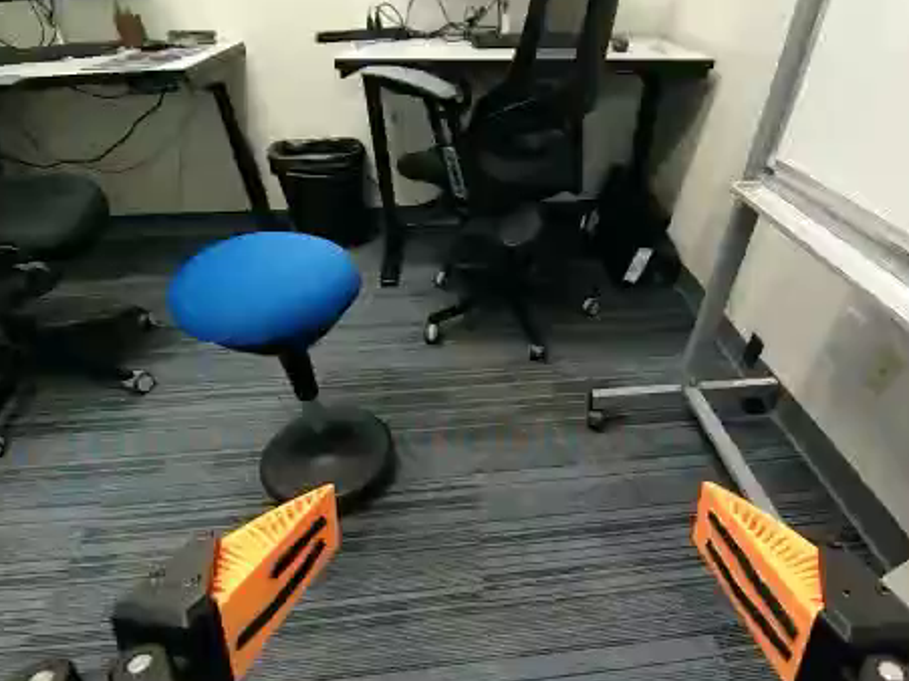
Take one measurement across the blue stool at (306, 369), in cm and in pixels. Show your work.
Real size ≈ 60.0 cm
Endpoints: (237, 239), (372, 493)
Size in pixels = √((372 - 237)² + (493 - 239)²) = 288 px
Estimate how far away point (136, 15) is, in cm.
166.6
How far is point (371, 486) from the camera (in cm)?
112.2
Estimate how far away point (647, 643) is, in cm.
92.8
